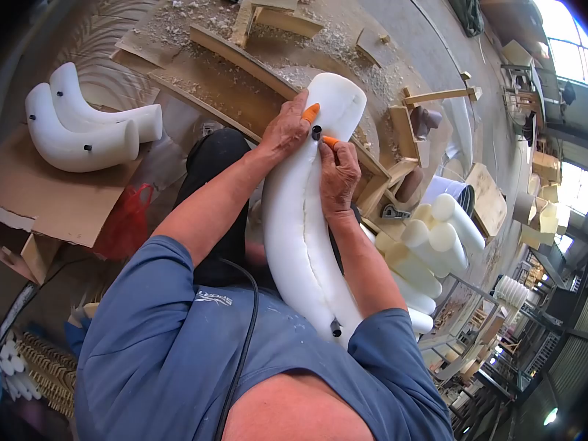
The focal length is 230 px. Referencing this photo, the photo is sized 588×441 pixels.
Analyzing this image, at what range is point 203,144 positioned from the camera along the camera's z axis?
37.3 cm

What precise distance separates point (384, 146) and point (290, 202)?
0.46 meters

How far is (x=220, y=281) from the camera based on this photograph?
37.1 centimetres

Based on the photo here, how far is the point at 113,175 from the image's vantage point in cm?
56.5

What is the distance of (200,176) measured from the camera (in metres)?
0.37

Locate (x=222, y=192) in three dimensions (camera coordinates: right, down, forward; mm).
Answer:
(-103, -41, 315)

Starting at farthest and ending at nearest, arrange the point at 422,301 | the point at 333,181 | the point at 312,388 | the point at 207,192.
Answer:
the point at 422,301 → the point at 333,181 → the point at 207,192 → the point at 312,388

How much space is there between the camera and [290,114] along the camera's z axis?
0.36 meters

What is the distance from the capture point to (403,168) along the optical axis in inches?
25.88

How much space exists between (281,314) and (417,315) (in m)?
1.15

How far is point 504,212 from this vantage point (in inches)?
60.89

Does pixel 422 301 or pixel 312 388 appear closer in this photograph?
pixel 312 388

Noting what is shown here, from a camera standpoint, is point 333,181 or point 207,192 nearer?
point 207,192

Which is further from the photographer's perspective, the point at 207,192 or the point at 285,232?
the point at 285,232

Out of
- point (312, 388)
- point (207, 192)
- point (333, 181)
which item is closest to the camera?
point (312, 388)

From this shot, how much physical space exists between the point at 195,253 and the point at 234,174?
0.13 meters

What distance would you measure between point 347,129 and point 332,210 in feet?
0.56

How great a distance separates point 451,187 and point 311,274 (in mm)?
1092

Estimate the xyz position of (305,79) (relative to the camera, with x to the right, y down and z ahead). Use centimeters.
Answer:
(2.5, -32.5, 44.3)

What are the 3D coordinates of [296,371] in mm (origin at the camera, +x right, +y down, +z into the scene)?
(1, 164, 204)

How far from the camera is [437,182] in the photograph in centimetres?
107.9

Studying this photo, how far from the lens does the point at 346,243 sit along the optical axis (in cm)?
39.0

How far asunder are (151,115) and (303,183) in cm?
58.4
